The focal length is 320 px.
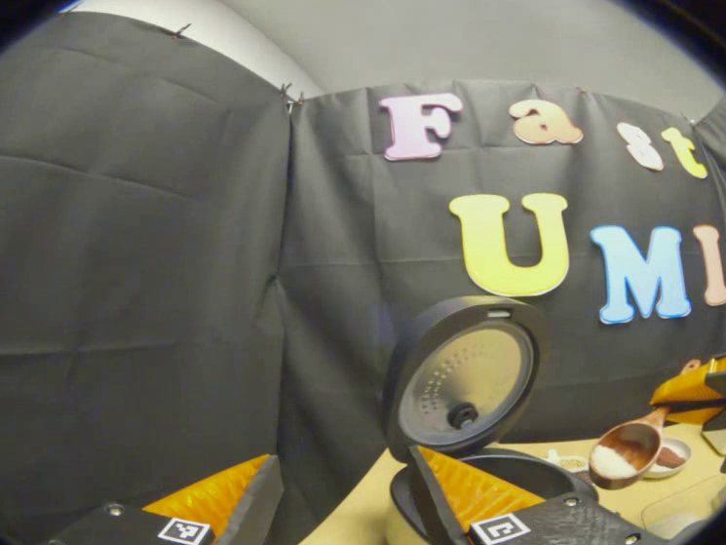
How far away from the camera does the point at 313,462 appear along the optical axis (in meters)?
0.868

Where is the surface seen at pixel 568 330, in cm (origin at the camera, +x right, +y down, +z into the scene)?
(58.7, 17.0, 72.9)

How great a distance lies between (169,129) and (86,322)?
59.9cm

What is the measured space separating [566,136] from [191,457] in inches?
62.03

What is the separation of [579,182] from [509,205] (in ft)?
0.954

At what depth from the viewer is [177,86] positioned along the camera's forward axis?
2.154 feet

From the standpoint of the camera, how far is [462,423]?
374 millimetres

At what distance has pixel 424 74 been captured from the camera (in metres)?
2.440

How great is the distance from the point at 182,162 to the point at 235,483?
853 millimetres

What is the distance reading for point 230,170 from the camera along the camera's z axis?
33.35 inches

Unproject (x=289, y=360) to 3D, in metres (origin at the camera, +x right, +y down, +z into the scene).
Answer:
(-0.224, 0.304, 0.899)

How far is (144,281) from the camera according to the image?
1.839 feet

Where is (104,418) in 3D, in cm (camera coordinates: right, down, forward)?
(-51.7, 31.9, 39.2)

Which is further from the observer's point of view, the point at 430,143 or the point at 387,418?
the point at 430,143

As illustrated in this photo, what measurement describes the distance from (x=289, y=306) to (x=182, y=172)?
558 mm

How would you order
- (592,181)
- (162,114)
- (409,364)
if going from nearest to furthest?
(409,364)
(162,114)
(592,181)

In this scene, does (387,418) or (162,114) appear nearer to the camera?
(387,418)

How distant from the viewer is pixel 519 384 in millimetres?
388

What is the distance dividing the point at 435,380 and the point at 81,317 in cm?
63.9

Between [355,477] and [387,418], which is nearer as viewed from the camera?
[387,418]

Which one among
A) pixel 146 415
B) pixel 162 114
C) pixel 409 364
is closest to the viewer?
pixel 409 364

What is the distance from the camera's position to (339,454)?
0.854 metres

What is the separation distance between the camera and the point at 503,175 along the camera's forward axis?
2.859ft
